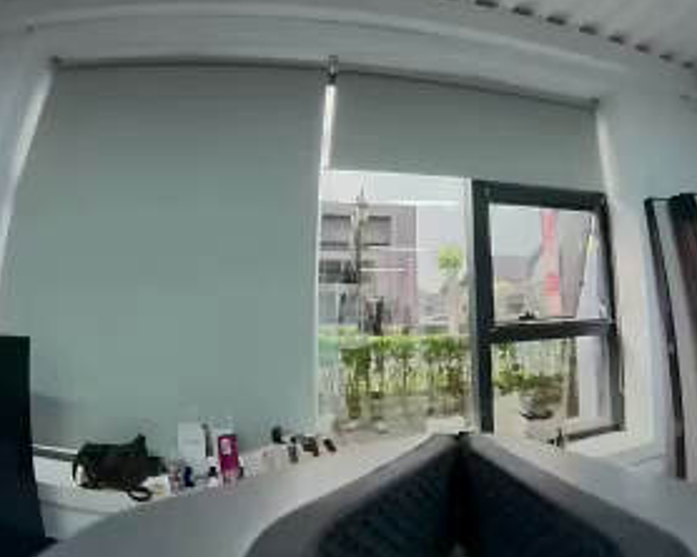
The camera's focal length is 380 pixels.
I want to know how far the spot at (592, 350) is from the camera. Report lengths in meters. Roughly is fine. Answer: 2.0
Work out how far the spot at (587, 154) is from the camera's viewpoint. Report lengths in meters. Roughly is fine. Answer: 2.0
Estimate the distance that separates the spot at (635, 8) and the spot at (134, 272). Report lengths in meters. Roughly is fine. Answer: 3.1
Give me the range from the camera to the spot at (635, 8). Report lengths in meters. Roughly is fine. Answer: 1.5
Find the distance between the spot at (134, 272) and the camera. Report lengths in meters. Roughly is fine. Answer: 1.8
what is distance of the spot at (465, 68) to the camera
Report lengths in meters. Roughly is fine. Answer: 1.9
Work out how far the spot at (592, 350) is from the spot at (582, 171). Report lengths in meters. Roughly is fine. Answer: 1.1
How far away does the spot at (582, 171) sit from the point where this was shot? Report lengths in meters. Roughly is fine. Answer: 2.0
